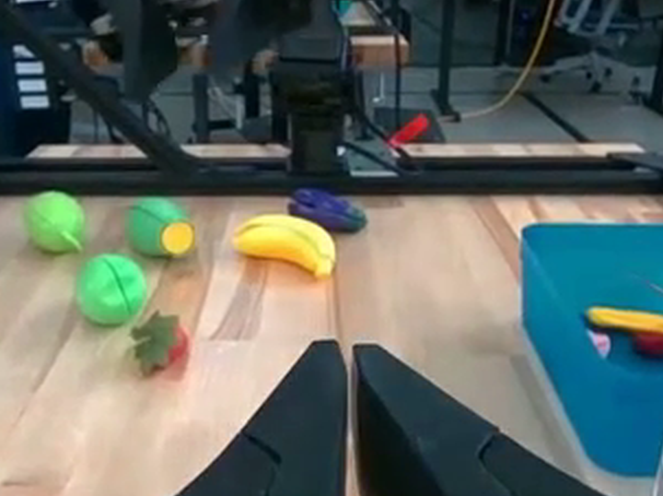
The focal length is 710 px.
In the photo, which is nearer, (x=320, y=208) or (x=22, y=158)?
(x=320, y=208)

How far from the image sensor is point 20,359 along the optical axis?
45.7cm

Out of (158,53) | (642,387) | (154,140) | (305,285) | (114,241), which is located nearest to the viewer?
(642,387)

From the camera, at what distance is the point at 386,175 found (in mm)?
739

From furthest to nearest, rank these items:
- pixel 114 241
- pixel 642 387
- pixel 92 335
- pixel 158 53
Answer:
pixel 114 241
pixel 92 335
pixel 158 53
pixel 642 387

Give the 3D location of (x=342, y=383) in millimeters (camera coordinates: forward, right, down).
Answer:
(88, 1, 17)

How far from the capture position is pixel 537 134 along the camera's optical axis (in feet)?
11.59

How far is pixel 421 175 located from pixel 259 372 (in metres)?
0.36

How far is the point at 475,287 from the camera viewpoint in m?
0.56

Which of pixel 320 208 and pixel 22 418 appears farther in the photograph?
pixel 320 208

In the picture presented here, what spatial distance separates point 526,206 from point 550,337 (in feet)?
0.97

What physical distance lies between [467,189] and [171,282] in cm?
33.5

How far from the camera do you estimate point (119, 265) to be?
19.14 inches

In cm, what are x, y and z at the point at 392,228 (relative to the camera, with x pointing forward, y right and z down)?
(65.6, 5.5, -1.8)

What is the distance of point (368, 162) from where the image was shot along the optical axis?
76.6cm

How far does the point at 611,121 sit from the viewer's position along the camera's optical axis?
3855mm

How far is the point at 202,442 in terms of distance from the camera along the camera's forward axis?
388 millimetres

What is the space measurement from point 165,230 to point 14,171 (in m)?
0.28

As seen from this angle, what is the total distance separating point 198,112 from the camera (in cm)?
294.5

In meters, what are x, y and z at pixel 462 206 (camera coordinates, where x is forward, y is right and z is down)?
(0.708, 0.128, -0.041)

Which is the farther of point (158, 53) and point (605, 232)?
point (605, 232)

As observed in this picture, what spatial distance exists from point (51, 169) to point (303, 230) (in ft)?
1.15

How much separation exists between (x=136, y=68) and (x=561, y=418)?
30.3cm
